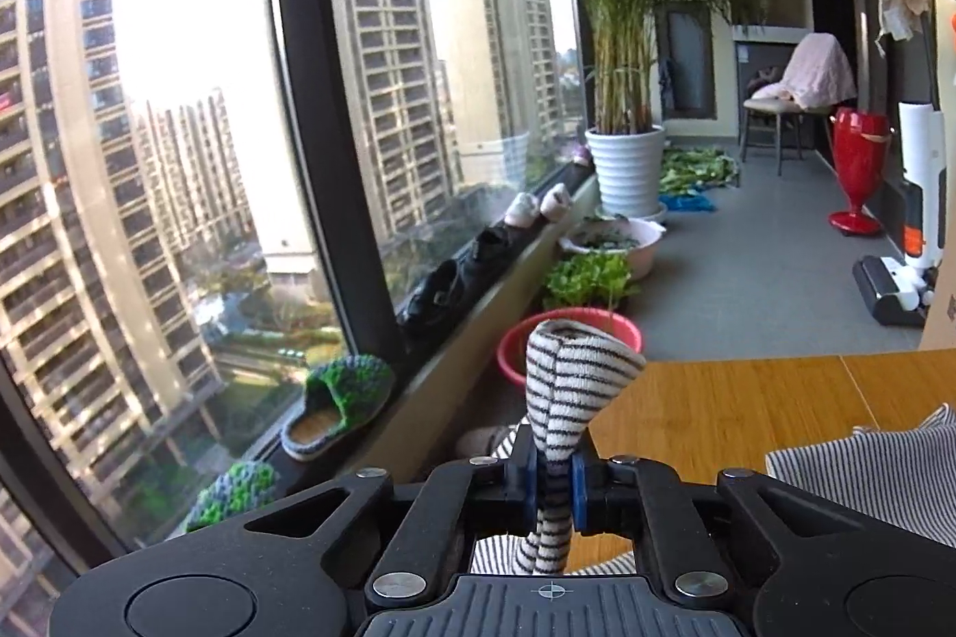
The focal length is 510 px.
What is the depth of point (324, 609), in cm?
5.1
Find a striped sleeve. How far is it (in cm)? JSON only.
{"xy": [572, 382], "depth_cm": 11.4}
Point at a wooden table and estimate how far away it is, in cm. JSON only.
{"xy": [754, 402], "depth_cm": 38.4}
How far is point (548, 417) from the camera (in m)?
0.115
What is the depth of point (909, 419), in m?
0.333
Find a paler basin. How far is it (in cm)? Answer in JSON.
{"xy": [617, 245], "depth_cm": 165.7}
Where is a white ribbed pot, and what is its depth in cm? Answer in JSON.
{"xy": [627, 163], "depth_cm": 193.2}
